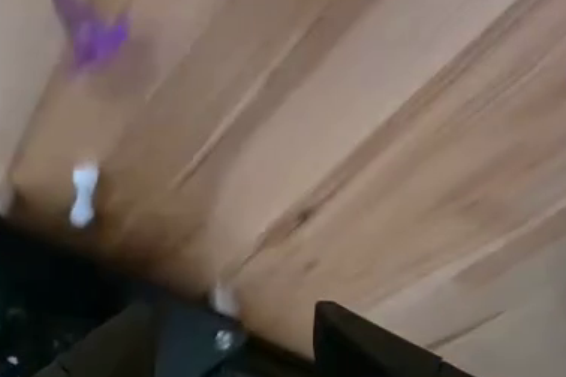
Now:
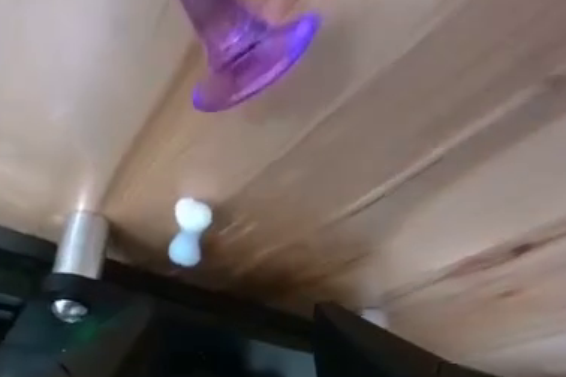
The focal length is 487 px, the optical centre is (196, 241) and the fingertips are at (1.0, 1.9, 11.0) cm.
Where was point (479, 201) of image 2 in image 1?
[262, 170]
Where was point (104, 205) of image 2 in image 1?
[13, 170]
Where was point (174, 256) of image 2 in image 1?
[74, 216]
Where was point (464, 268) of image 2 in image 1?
[271, 238]
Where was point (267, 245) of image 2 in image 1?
[129, 216]
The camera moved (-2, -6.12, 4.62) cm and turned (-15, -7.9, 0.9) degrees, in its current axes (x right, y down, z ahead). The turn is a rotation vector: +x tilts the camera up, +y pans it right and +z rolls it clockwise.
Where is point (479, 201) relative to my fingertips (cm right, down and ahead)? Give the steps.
Match in image 1: (262, 170)
Lens distortion: small
Without the rotation = (262, 170) rotated by (15, 7.9, -0.9) degrees = (338, 25)
Disparity in y = 25 - 201 = -176 px
Pixels from centre = 25 - 241 = -216 px
Depth = (focal length * move down - pixels from centre * move ahead) / disparity = (487 * (-6.12) - (-216) * 4.62) / (-176) = (-2980.44 - (-997.92)) / (-176) = -1982.52 / (-176) = 11.3 cm
Right of the camera = (x - centre x) * depth / focal length = (479 - 196) * 11.3 / 487 = 6.6 cm
Down from the camera = (y - centre y) * depth / focal length = (201 - 241) * 11.3 / 487 = -0.9 cm
Offset = (right, down, depth) - fingertips = (6.6, -0.9, 11.3) - (1.0, 1.9, 11.0) = (5.6, -2.8, 0.3) cm
Would the fingertips close on that exact spot? no
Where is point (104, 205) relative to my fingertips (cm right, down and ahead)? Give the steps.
Match in image 1: (13, 170)
Lens distortion: small
Without the rotation = (13, 170) rotated by (15, 7.9, -0.9) degrees = (74, 40)
Disparity in y = 40 - 205 = -165 px
Pixels from centre = 40 - 241 = -201 px
Depth = (focal length * move down - pixels from centre * move ahead) / disparity = (487 * (-6.12) - (-201) * 4.62) / (-165) = (-2980.44 - (-928.62)) / (-165) = -2051.82 / (-165) = 12.4 cm
Right of the camera = (x - centre x) * depth / focal length = (104 - 196) * 12.4 / 487 = -2.3 cm
Down from the camera = (y - centre y) * depth / focal length = (205 - 241) * 12.4 / 487 = -0.9 cm
Offset = (right, down, depth) - fingertips = (-2.3, -0.9, 12.4) - (1.0, 1.9, 11.0) = (-3.3, -2.8, 1.4) cm
Would the fingertips close on that exact spot? no
